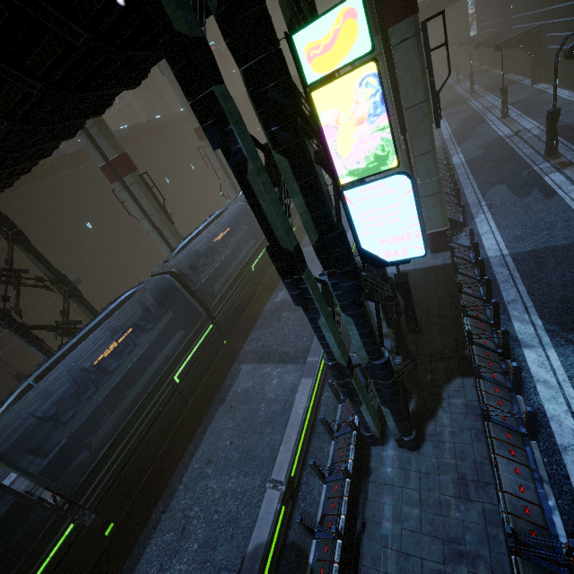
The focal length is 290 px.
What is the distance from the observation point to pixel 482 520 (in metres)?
6.09

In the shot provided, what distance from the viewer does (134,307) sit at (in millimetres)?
25922

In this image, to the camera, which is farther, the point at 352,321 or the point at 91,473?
the point at 91,473

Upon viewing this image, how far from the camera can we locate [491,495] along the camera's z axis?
6352 mm

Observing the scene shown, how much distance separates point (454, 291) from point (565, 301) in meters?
3.24

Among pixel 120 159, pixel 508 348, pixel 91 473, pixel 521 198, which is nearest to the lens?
pixel 508 348

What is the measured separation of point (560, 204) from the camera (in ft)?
42.9

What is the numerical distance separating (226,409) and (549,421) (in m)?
11.2

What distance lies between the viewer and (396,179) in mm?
3729

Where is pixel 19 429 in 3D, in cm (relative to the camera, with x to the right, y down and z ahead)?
(-1603, 851, 1719)

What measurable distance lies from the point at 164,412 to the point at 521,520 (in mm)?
11282

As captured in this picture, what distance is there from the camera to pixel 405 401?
792cm

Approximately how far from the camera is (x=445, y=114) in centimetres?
3472

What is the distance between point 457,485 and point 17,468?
449 inches

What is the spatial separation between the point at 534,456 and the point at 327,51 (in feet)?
29.4

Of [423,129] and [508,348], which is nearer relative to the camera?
[508,348]

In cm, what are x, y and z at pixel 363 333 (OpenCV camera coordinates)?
(147, 89, 552)

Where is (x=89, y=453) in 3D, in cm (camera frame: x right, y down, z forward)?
(-746, 628, 1083)

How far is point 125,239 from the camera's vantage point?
29828 mm

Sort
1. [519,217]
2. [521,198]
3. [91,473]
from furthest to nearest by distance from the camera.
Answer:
[521,198] > [519,217] > [91,473]

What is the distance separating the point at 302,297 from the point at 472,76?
47318 millimetres

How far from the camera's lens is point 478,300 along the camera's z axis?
33.4 ft
